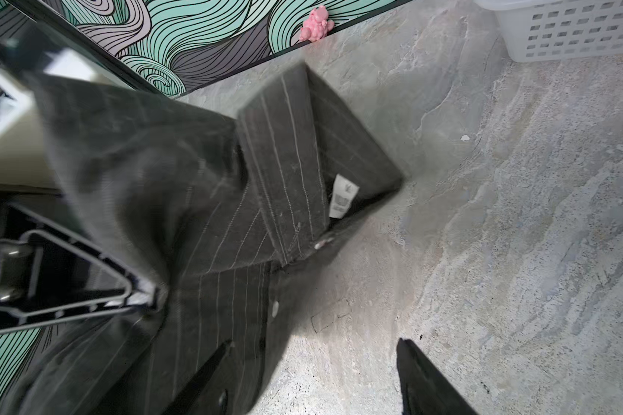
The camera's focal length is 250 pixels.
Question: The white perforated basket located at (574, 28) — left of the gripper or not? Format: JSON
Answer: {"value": false}

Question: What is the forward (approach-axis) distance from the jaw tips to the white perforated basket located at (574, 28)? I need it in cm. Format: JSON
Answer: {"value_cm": 19.6}

